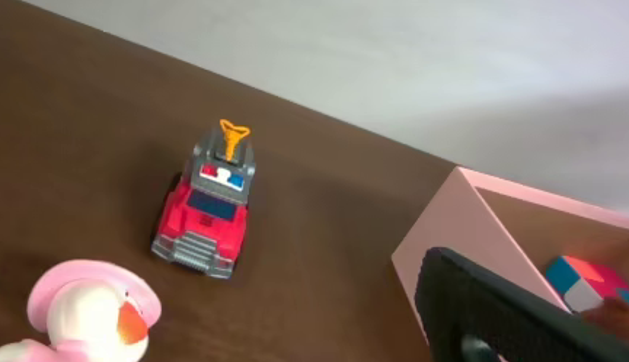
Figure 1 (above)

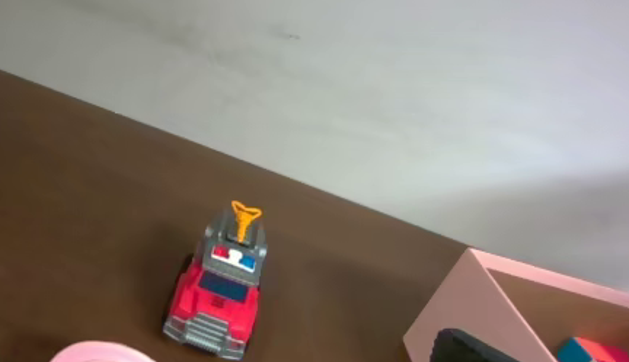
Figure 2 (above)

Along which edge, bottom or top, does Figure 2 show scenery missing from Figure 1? Top.
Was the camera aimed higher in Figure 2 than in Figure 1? Yes.
